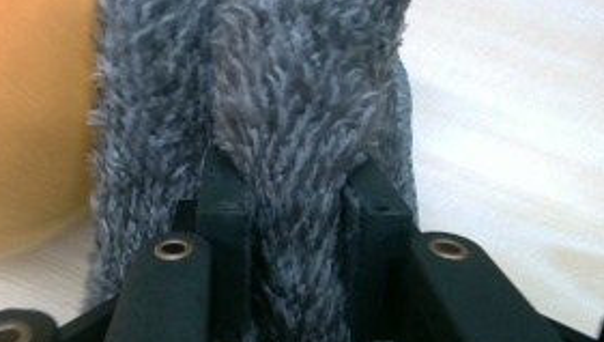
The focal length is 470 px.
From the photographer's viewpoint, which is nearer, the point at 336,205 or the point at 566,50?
the point at 336,205

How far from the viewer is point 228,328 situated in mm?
76

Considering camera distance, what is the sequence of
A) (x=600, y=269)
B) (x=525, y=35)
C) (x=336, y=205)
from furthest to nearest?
(x=525, y=35)
(x=600, y=269)
(x=336, y=205)

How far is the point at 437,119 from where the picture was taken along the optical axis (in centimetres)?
18.8

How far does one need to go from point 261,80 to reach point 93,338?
47 mm

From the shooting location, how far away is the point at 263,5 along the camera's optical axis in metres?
0.08

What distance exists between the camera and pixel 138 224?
0.295 feet

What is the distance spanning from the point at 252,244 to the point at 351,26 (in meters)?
0.04

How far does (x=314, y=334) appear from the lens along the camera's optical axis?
81 mm

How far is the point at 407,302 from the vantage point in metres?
0.08

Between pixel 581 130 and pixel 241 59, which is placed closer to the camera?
pixel 241 59

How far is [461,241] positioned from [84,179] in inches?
3.69

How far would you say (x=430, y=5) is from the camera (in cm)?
20.8

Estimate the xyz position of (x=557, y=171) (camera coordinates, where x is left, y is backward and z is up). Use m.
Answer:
(-0.095, -0.189, 0.000)

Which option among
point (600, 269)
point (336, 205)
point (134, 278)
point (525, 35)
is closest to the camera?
point (134, 278)

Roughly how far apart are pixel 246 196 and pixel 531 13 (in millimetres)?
190

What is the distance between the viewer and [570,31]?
215mm

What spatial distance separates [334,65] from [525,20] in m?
0.17

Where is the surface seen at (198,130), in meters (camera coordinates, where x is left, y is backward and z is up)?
(0.020, -0.090, 0.008)

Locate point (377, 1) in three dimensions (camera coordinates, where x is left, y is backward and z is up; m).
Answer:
(-0.013, -0.081, 0.029)

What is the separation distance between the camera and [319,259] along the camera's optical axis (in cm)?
8.1

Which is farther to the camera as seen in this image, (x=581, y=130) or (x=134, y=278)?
(x=581, y=130)

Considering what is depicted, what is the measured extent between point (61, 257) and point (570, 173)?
18.6 centimetres
